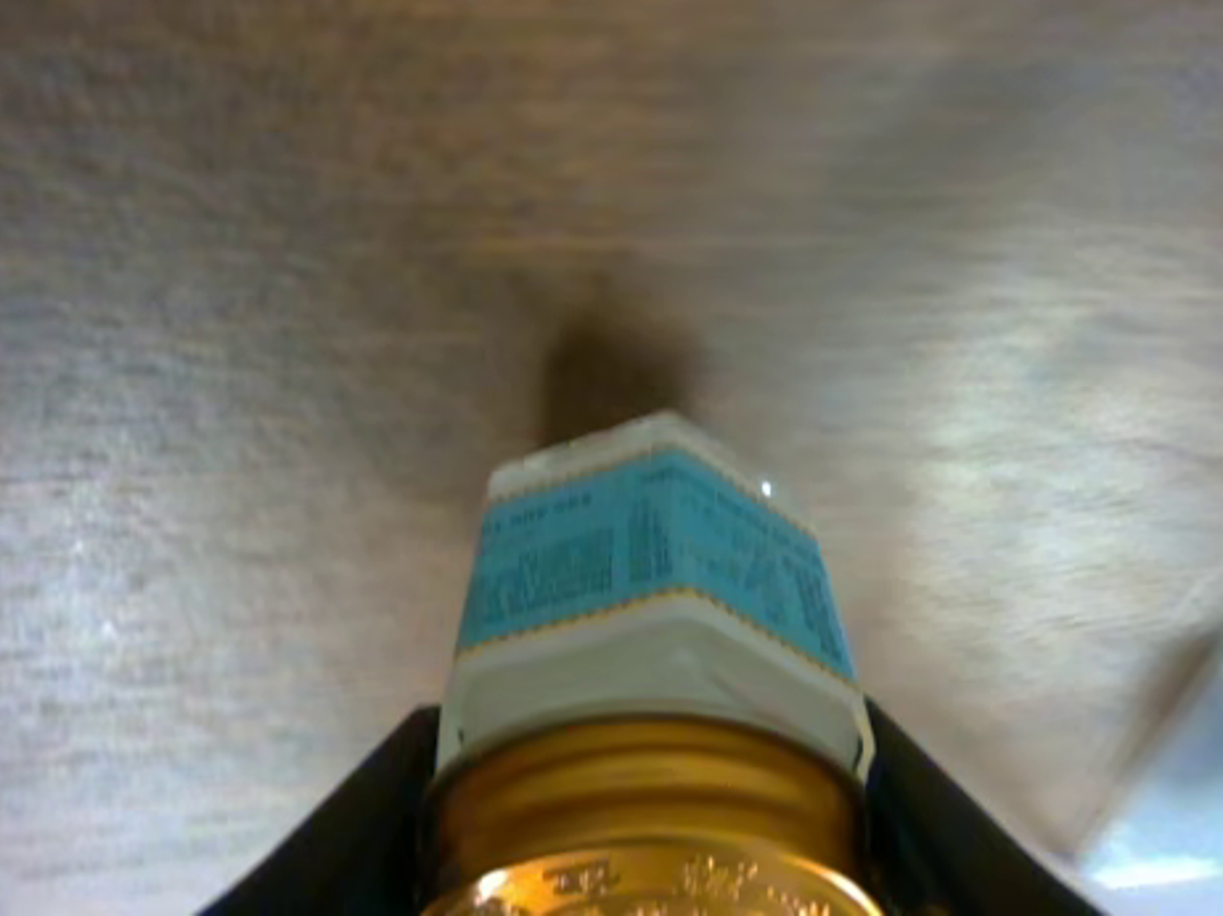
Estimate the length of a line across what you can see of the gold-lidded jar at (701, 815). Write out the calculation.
Real size ≈ 3.6 cm
Endpoints: (430, 815), (859, 815)
Apparent size = 859 − 430 = 429 px
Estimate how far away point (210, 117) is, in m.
0.09
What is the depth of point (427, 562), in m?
0.12
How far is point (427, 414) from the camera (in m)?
0.11
